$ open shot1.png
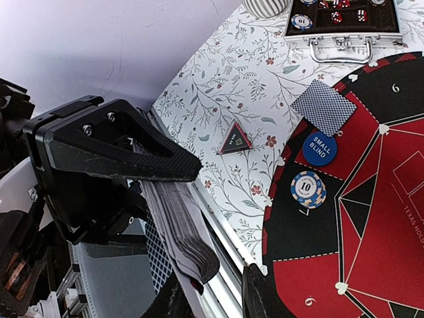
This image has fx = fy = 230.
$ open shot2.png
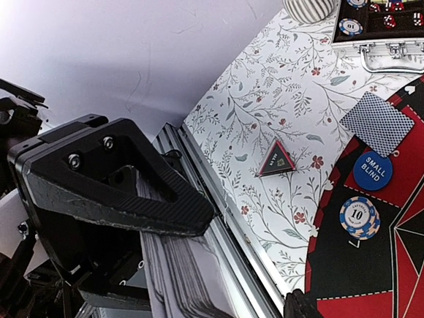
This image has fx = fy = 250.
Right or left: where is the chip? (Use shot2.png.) right
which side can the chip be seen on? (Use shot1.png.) right
